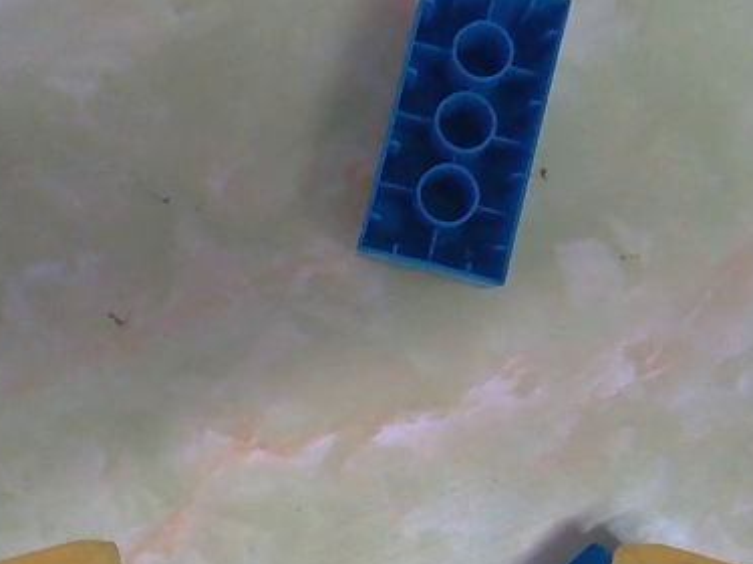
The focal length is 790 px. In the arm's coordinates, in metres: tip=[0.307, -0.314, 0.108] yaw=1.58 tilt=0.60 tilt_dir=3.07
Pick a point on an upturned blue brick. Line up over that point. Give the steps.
Upturned blue brick: at (468, 125)
Where the gripper would land: (348, 448)
Offset right in the picture ~ 0.026 m
Offset up in the picture ~ 0.072 m
Picture right, in the arm's axes = (cos(yaw), sin(yaw)) = (cos(1.58), sin(1.58)) = (-0.009, 1.000)
Picture up, in the arm's axes = (-sin(yaw), cos(yaw)) = (-1.000, -0.009)
Move = offset right * picture right + offset up * picture up = 0.026 * (-0.009, 1.000) + 0.072 * (-1.000, -0.009) = (-0.072, 0.025) m
New position = tip + move = (0.307, -0.314) + (-0.072, 0.025) = (0.235, -0.289) m
Distance to move = sqrt((-0.072)**2 + 0.025**2) = 0.076 m
Lined up before moving (within 0.02 m)? 0.076 >= 0.02, so no
